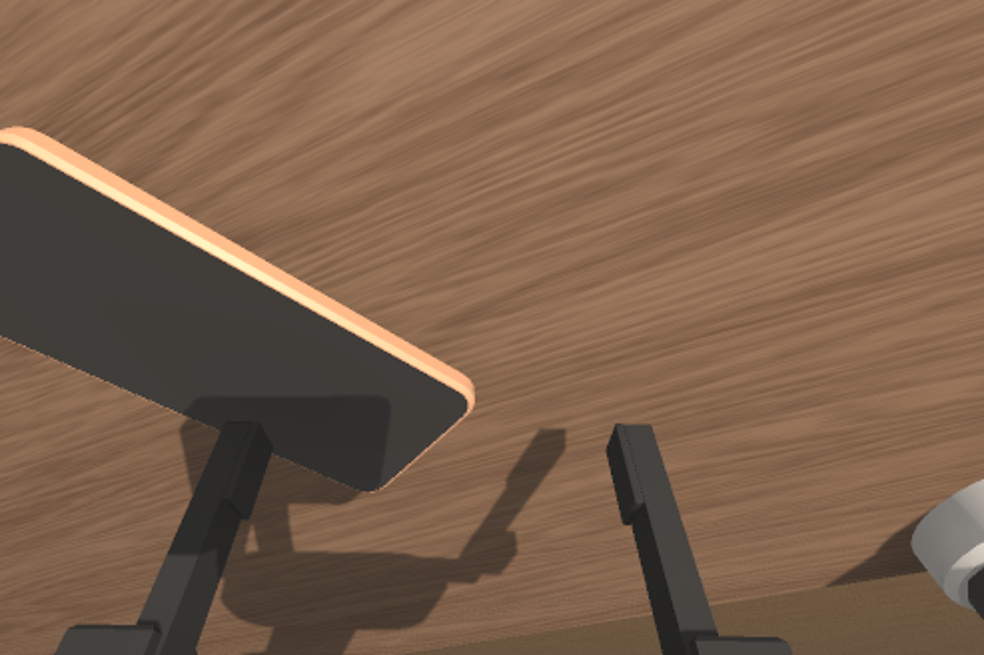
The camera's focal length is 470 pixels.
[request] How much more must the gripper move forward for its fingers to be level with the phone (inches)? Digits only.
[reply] 0.9
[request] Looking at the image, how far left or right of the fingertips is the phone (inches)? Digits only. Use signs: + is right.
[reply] -2.8
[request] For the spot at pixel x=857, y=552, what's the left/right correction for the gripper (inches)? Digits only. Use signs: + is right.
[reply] 7.4
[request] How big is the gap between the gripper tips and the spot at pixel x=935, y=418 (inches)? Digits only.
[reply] 6.9
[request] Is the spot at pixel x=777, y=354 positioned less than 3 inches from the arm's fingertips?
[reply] no
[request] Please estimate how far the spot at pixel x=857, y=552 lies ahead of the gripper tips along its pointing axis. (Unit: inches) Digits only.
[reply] 0.3
